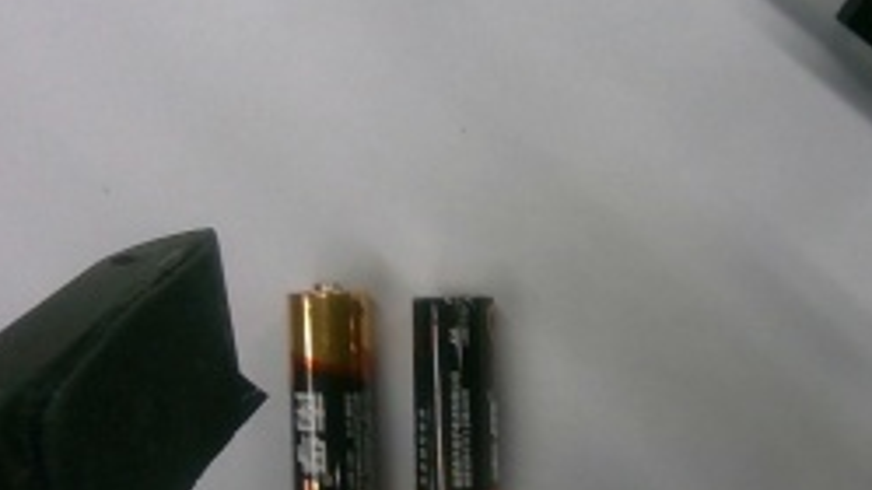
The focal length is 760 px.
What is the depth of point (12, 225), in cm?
15.2
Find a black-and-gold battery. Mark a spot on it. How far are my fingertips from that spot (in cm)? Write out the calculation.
Where the fingertips would meet: at (594, 331), depth ≈ 11.2 cm
Black-and-gold battery: at (330, 313), depth ≈ 13.0 cm
Forward = object depth - fingertip depth = 13.0 - 11.2 = 1.8 cm
Right of the fingertips ≈ -4.4 cm
Down from the fingertips ≈ -0.2 cm
Distance = √(forward² + right² + down²) = √(1.8² + (-4.4)² + (-0.2)²) = 4.8 cm
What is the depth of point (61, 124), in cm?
15.1
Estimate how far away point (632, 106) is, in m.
0.134
